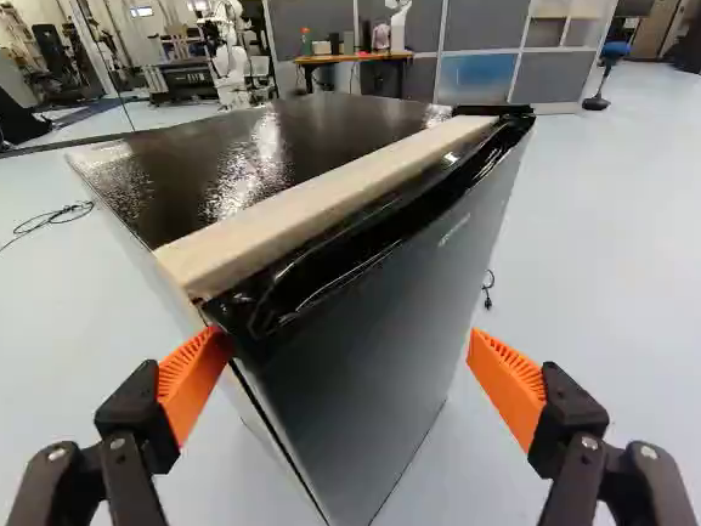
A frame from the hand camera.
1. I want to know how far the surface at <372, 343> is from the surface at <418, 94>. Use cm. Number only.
360.6
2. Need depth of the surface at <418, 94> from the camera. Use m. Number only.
3.225
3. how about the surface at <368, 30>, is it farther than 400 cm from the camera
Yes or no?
no
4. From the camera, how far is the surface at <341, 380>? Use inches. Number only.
10.3
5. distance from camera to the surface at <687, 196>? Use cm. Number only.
178.2
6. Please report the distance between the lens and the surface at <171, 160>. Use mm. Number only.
321
